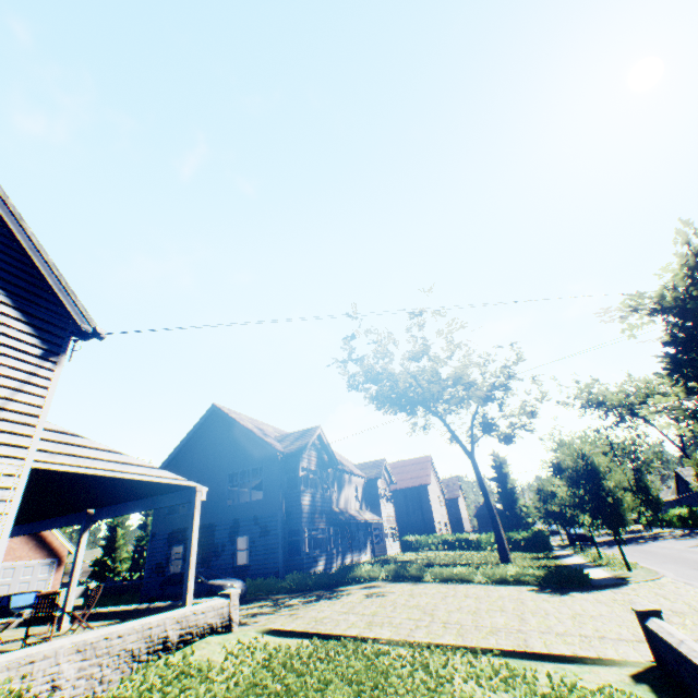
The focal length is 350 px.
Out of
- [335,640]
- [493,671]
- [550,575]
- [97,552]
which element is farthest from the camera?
[97,552]

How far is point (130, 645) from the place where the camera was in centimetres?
789

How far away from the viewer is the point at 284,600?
50.9ft

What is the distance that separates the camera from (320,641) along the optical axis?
9086mm

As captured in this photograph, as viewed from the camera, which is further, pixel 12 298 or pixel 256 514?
pixel 256 514

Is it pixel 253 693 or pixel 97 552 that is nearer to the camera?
pixel 253 693

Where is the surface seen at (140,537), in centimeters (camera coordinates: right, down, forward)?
(-3400, 3063, 5681)

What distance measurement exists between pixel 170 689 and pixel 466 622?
7820mm

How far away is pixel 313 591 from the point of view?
17.3 meters

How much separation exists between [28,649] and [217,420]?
63.1 feet

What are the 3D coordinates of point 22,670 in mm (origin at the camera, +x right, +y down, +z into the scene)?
(-5798, 5702, 6195)

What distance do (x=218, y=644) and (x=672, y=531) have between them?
4983 centimetres

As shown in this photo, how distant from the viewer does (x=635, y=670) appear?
691cm

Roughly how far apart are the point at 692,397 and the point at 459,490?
7634 cm

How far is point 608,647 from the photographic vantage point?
7918 millimetres

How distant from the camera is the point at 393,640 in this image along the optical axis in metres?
9.09

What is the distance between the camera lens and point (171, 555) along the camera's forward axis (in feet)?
72.6

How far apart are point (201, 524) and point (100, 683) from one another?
16235 mm

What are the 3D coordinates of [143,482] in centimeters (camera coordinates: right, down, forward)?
(-582, 378, 988)

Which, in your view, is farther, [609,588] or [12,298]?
[609,588]

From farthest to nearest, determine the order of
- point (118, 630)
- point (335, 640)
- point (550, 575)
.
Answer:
point (550, 575), point (335, 640), point (118, 630)

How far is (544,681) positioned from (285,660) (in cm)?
541

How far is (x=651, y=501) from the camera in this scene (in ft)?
138
